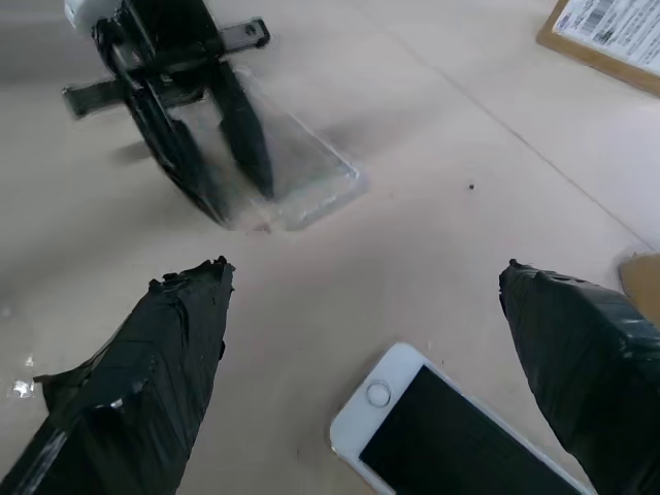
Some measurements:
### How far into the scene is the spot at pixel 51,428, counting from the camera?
The depth is 5.4 cm.

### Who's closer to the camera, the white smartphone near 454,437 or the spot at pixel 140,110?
That's the white smartphone near 454,437.

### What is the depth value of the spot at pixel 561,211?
The spot at pixel 561,211 sits about 24.5 cm away.

